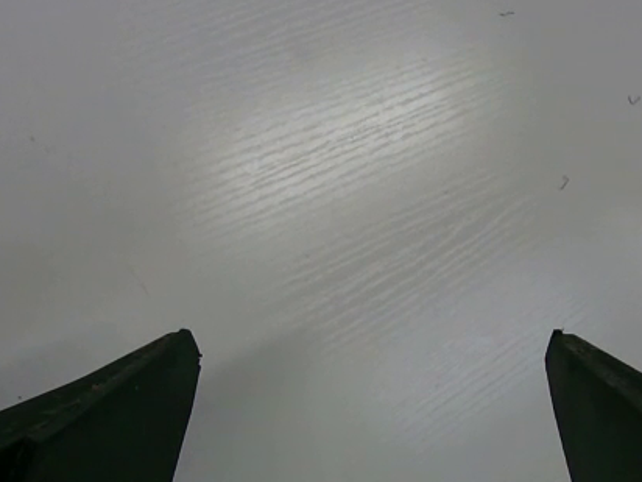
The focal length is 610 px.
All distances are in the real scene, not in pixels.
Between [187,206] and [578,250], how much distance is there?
0.641ft

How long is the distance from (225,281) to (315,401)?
65 mm

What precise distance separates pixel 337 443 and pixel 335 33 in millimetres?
178

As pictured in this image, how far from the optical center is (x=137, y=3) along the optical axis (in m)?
0.244

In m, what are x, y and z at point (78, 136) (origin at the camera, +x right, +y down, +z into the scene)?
(-0.088, -0.038, 0.238)

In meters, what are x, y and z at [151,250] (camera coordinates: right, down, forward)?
(-0.064, 0.004, 0.245)

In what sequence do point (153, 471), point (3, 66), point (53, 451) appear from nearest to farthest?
point (53, 451) → point (153, 471) → point (3, 66)

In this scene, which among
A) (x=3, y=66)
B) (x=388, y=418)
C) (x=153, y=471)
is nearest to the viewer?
(x=153, y=471)

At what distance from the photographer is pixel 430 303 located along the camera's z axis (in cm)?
28.0

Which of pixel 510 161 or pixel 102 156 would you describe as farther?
pixel 510 161

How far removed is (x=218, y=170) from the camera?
0.828 ft

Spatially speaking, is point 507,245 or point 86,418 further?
point 507,245

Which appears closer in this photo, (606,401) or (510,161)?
(606,401)

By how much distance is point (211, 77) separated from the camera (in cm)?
25.2

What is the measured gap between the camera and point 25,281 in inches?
9.16

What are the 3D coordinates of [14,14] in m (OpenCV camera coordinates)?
(-0.107, -0.079, 0.232)

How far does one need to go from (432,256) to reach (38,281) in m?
0.161

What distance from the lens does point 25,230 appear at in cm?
23.3

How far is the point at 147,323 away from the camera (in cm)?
24.5

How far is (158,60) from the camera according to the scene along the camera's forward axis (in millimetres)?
246

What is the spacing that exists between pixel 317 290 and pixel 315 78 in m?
0.090

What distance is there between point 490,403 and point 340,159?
13.9 cm

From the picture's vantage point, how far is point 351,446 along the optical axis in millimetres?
269
